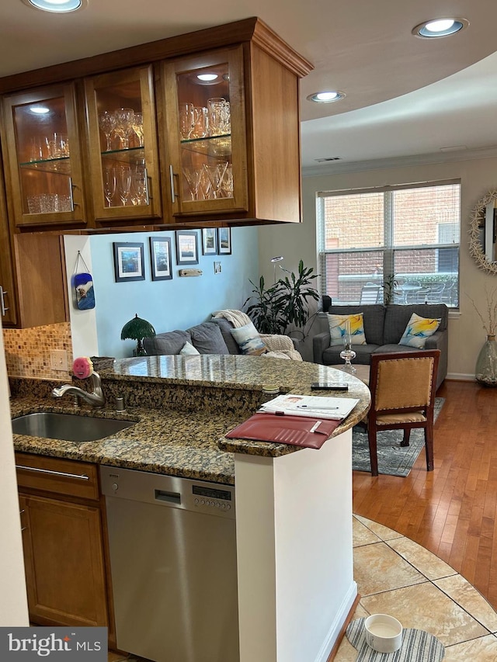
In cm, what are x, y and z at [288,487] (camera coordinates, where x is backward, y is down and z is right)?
(-180, 51, 13)

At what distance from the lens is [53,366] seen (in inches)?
115

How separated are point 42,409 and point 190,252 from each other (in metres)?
3.37

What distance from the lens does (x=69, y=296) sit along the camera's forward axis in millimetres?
2840

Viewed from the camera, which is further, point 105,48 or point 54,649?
point 105,48

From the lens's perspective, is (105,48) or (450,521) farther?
(450,521)

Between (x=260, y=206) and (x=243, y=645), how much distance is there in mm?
1532

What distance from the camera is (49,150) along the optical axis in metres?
2.42

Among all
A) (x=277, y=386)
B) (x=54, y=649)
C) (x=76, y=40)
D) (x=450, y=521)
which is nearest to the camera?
(x=54, y=649)

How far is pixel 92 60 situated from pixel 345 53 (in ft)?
3.34

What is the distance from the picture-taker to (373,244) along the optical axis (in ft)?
23.6

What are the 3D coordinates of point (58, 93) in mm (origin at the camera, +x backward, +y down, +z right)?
(-2328, -1007, -805)

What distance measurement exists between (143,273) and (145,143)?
2.96 m

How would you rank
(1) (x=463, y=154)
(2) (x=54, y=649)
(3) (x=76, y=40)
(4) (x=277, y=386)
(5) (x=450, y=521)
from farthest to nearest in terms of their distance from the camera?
(1) (x=463, y=154)
(5) (x=450, y=521)
(4) (x=277, y=386)
(3) (x=76, y=40)
(2) (x=54, y=649)

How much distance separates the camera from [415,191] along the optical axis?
686cm

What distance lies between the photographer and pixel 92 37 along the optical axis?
203cm

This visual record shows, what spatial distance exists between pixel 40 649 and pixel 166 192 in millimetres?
1698

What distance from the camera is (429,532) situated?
127 inches

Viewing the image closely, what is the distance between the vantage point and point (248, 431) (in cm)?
180

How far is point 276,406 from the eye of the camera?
6.83 ft

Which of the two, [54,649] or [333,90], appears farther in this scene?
[333,90]

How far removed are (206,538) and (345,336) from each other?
16.1ft

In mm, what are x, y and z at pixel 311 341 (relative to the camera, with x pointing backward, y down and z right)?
(-7598, 140, 875)
